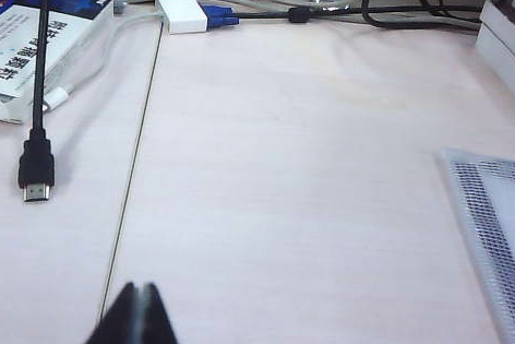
(1) Quick one: is the blue-and-white box at column 6, row 52 leftward of the tool tip?
[A] Yes
[B] No
Solution: [A]
(2) What's the distance from my viewpoint to the blue-and-white box at column 6, row 52?
[A] 0.376 meters
[B] 1.540 meters
[C] 0.761 meters
Solution: [A]
(3) How much farther forward along the tool axis is the file bag at column 494, row 232 than the fingertips?
[A] 0.162 meters
[B] 0.110 meters
Solution: [A]
(4) Do I correct left or right to get aligned with the file bag at column 494, row 232?
[A] left
[B] right
Solution: [B]
